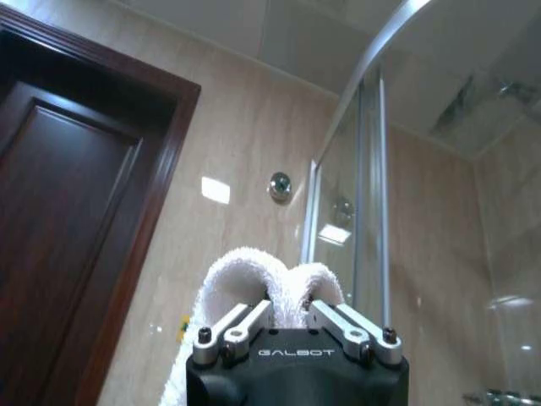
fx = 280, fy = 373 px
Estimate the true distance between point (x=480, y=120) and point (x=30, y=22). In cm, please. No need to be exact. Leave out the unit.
191

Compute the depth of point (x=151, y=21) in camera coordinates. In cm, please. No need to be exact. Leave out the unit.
123

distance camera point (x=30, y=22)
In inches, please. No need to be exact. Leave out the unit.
42

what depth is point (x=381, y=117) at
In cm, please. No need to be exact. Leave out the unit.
70

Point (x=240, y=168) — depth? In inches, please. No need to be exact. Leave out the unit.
43

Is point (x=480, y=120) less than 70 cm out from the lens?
No

